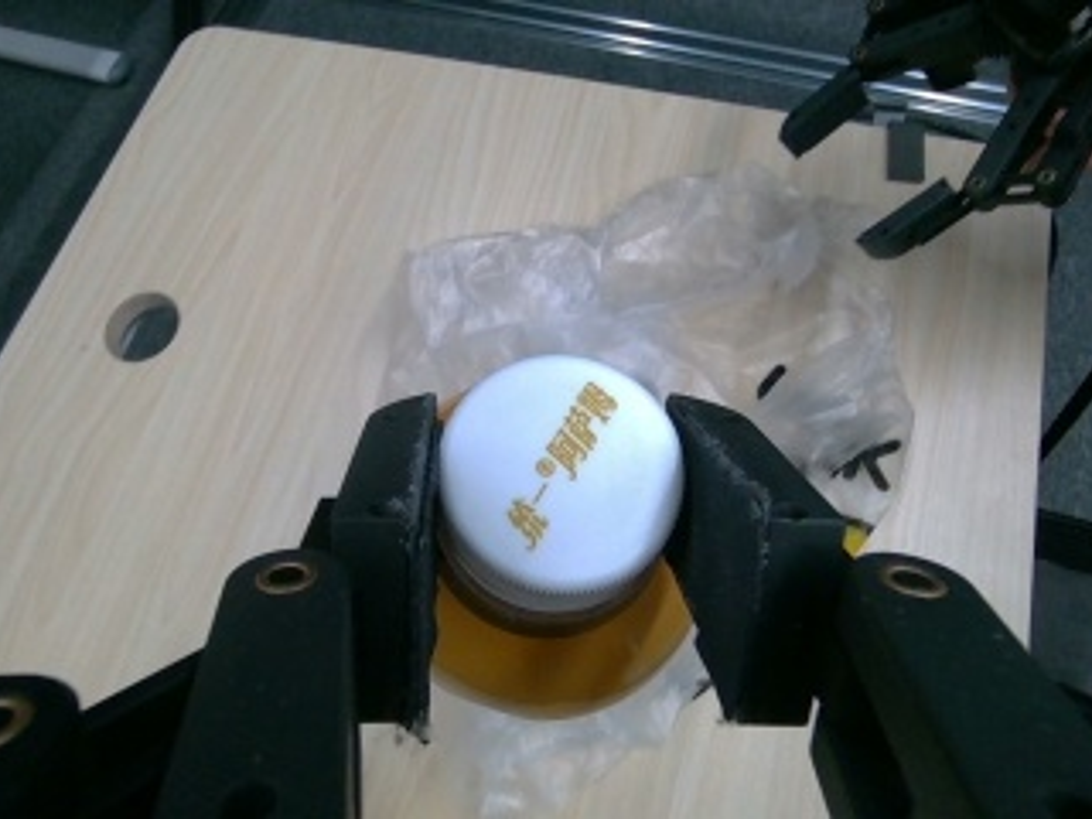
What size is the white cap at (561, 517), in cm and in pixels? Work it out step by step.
Real size ≈ 3.2 cm
Opposite edges: (561, 356), (561, 612)
Size in pixels = 612 - 356 = 256 px
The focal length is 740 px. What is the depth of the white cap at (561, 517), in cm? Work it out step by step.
Depth = focal length × real size / size in pixels = 740 × 3.2 / 256 = 9.2 cm
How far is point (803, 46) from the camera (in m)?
1.328
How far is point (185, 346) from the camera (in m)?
0.456
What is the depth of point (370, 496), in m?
0.078
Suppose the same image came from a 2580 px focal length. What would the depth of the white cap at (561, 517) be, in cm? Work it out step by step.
Depth = focal length × real size / size in pixels = 2580 × 3.2 / 256 = 32.2 cm
